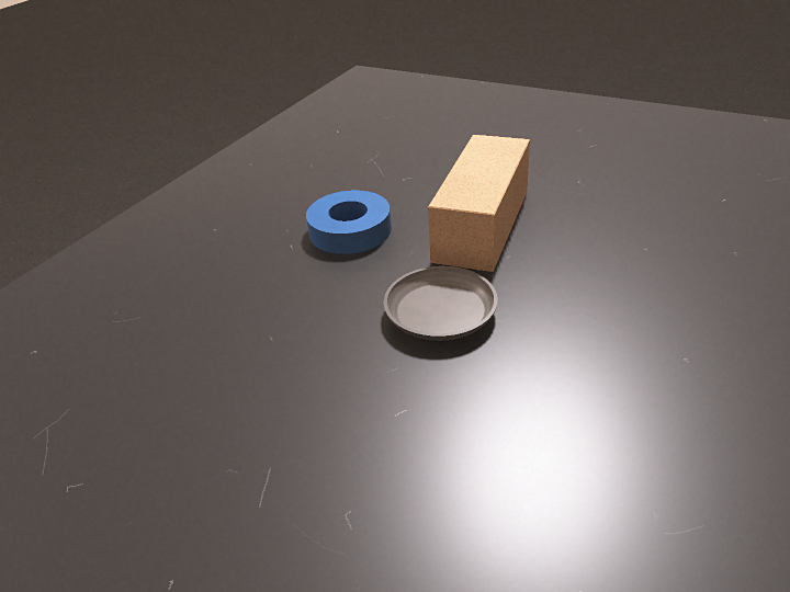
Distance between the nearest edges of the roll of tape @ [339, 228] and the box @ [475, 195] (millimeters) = 45
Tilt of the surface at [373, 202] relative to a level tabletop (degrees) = 0
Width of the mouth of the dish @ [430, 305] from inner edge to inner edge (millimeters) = 72
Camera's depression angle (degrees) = 37
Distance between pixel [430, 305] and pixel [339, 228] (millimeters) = 108
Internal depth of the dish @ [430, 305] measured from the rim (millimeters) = 10
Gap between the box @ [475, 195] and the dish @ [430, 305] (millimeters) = 17
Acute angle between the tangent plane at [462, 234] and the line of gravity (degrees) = 0
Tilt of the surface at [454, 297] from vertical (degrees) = 90
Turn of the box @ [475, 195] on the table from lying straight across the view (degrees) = 70
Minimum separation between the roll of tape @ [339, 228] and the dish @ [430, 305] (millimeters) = 61
